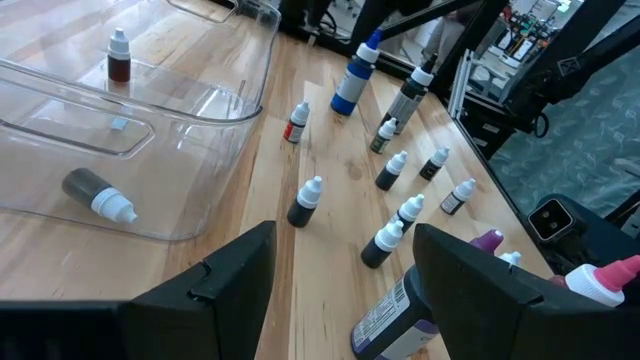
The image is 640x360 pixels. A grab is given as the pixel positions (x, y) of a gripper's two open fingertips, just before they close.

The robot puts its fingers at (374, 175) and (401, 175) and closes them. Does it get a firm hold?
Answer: Yes

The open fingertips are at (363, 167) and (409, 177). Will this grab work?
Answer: Yes

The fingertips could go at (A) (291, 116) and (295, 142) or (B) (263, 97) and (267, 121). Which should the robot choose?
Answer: A

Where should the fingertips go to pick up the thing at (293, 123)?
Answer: [[280, 124], [309, 133]]

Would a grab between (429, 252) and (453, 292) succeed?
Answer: No

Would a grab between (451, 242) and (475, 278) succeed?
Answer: Yes

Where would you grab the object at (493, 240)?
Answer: [[451, 242], [485, 278]]

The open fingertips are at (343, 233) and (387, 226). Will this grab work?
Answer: No

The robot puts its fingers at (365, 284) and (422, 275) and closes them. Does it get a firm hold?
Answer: No

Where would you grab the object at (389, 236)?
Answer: [[354, 253], [400, 245]]

